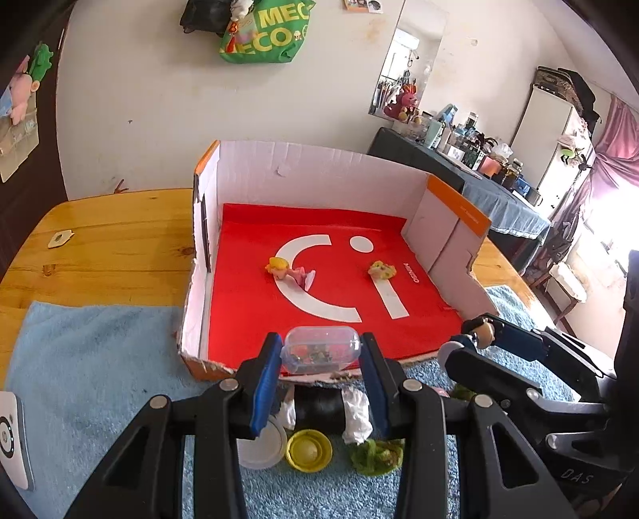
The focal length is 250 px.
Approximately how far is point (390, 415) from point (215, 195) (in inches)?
10.54

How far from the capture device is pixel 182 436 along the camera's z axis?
60 mm

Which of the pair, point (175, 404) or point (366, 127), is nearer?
point (175, 404)

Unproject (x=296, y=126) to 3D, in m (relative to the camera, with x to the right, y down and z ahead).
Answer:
(-0.125, -0.787, 1.114)

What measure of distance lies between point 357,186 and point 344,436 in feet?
0.924

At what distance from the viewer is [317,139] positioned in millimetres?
1194

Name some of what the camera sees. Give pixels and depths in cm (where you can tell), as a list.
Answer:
- clear plastic capsule [320, 348]
- open red-floored cardboard box [303, 175]: 28.1 cm

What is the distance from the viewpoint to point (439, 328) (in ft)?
0.766

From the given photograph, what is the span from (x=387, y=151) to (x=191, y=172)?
3.503ft

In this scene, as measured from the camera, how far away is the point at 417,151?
95.3cm

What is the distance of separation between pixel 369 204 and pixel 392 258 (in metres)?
0.081

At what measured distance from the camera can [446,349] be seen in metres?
0.112

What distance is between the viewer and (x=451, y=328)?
0.768ft

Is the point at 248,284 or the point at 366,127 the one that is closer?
the point at 248,284

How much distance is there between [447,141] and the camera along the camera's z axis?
107.6cm

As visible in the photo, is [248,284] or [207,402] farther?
[248,284]

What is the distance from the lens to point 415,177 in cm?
30.2

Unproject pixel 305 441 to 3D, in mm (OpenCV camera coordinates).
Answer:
(-10, 112, 139)
